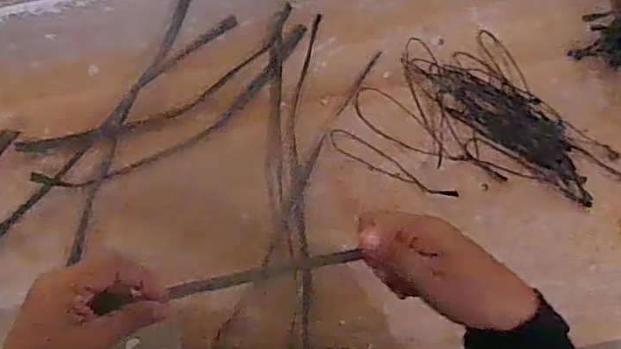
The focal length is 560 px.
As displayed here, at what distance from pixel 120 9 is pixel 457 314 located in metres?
0.481

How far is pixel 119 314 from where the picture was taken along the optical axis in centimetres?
34.7

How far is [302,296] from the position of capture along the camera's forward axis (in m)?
0.549

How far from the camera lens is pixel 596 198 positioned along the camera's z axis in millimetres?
589

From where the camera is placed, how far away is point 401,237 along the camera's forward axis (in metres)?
0.356

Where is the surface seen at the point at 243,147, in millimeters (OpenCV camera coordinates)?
(-71, -28, 584)

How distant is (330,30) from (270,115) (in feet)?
0.384

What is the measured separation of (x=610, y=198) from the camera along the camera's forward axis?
0.591 meters

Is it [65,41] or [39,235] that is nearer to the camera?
[39,235]

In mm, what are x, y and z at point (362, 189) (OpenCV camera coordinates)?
(53, 16, 583)

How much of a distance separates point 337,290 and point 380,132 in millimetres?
171

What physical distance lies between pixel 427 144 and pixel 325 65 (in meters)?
0.138

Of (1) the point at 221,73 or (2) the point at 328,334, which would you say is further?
(1) the point at 221,73

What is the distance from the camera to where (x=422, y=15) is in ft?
2.063

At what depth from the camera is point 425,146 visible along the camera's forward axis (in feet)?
1.952

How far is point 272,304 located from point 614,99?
0.417 metres

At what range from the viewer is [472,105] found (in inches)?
23.72

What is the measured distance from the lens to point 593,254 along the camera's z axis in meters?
0.580

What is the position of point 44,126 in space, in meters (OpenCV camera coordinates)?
(-0.284, -0.051, 0.589)

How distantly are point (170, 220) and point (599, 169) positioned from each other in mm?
443
